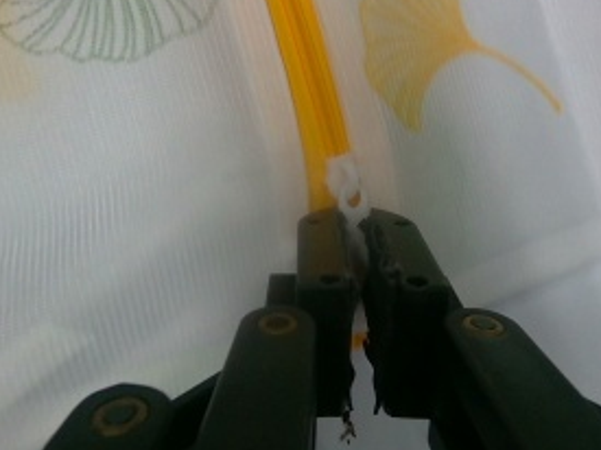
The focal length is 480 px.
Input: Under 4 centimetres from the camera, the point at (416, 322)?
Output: no
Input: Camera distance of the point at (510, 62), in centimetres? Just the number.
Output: 13.7
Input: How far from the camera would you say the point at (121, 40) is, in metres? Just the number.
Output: 0.122
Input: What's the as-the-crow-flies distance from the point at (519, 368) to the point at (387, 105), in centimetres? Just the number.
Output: 7.5
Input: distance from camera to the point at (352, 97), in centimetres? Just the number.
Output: 11.3
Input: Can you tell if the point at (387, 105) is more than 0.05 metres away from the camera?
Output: yes
